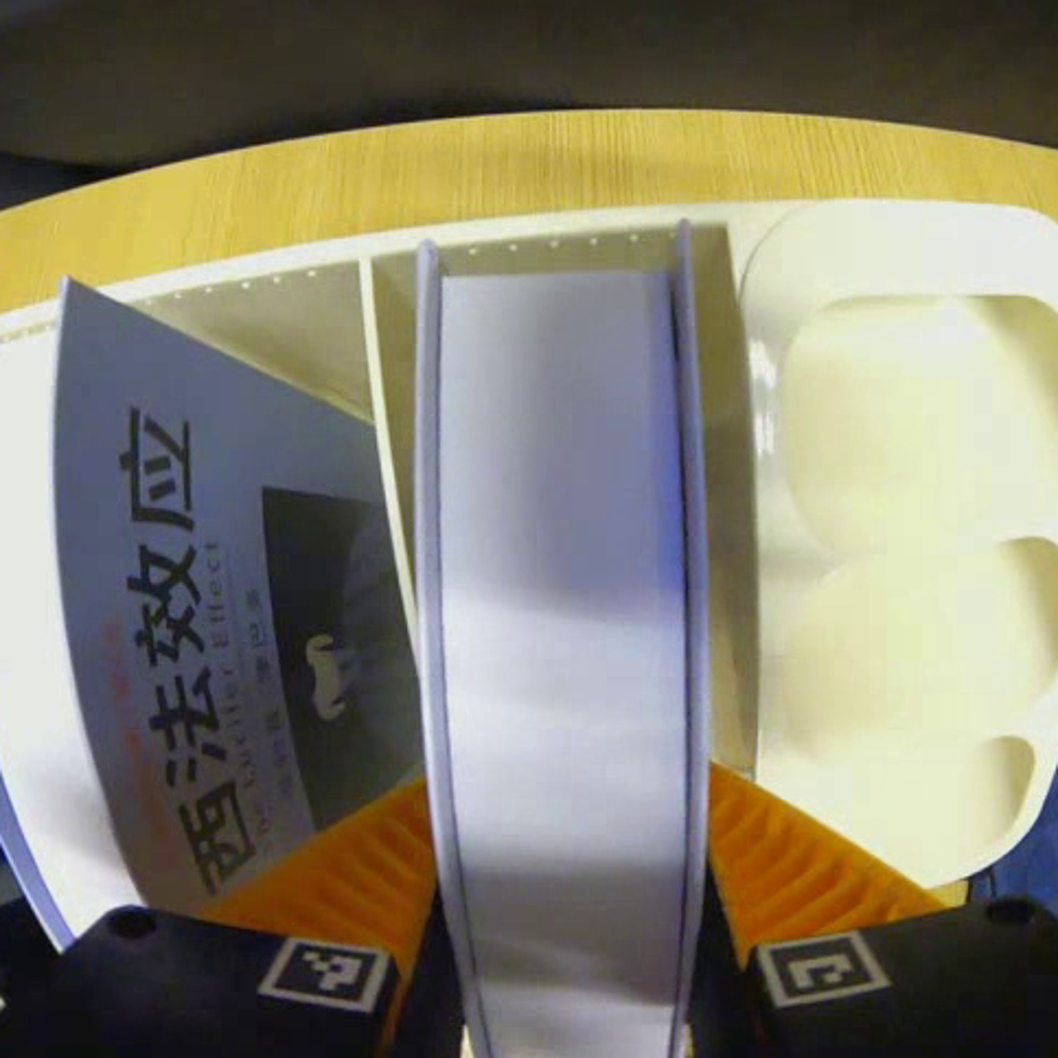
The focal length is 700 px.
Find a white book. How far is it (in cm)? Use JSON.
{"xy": [557, 529], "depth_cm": 9.6}
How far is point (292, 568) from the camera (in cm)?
14.6
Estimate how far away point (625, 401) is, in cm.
9.8
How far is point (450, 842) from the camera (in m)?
0.091
